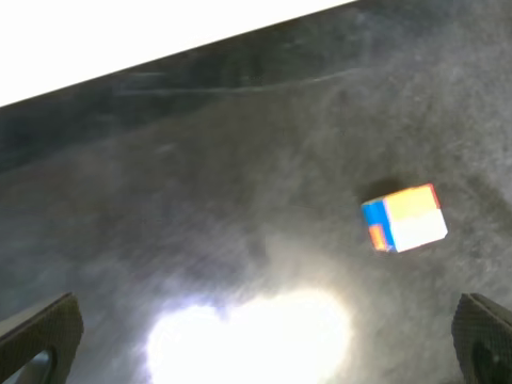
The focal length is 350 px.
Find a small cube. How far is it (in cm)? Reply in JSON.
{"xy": [405, 218], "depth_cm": 33.6}
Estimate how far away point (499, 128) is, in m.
0.39
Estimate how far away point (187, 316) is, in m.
0.35
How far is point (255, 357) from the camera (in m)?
0.35
